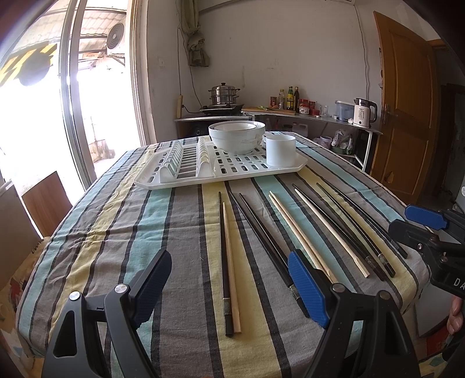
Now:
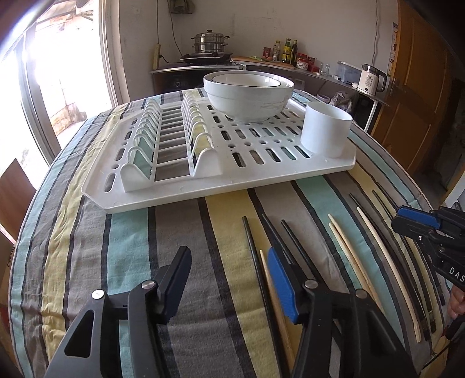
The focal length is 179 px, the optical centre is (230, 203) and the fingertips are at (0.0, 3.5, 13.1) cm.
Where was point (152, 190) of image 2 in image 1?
[175, 181]
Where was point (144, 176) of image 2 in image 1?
[172, 175]
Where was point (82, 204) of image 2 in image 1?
[131, 190]
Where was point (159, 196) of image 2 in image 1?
[178, 182]
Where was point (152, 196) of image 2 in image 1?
[174, 182]
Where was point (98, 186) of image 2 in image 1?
[143, 181]
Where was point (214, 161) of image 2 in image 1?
[207, 168]
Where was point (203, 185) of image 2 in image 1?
[201, 179]
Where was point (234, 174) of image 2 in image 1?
[218, 175]
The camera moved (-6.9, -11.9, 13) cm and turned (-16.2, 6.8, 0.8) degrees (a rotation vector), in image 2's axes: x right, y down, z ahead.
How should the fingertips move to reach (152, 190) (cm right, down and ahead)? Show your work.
Match in image 1: (175, 181)
Lens distortion: small
With the camera's turn undone = (175, 181) rotated by (16.2, -6.8, -0.8) degrees = (144, 125)
Parallax in y = 125 - 190 = -65 px
Pixels from centre = 125 - 203 = -78 px
Depth = (focal length * move down - pixels from centre * move ahead) / parallax = (179 * (-11.9) - (-78) * 13) / (-65) = (-2130.1 - (-1014)) / (-65) = -1116.1 / (-65) = 17.2 cm
Right of the camera ~ -8.0 cm
Down from the camera ~ -1.4 cm
From the fingertips = (right, down, depth) - fingertips = (-8.0, -1.4, 17.2) - (0.0, 3.5, 13.1) = (-8.0, -4.9, 4.1) cm
Between the fingers? no
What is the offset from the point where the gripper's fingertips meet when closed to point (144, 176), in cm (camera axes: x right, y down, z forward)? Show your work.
Match in image 1: (172, 175)
Lens distortion: small
With the camera's turn undone = (172, 175) rotated by (16.2, -6.8, -0.8) degrees = (140, 117)
Parallax in y = 117 - 176 = -59 px
Pixels from centre = 117 - 203 = -86 px
Depth = (focal length * move down - pixels from centre * move ahead) / parallax = (179 * (-11.9) - (-86) * 13) / (-59) = (-2130.1 - (-1118)) / (-59) = -1012.1 / (-59) = 17.2 cm
Right of the camera ~ -9.1 cm
Down from the camera ~ -2.8 cm
From the fingertips = (right, down, depth) - fingertips = (-9.1, -2.8, 17.2) - (0.0, 3.5, 13.1) = (-9.1, -6.3, 4.1) cm
Between the fingers? no
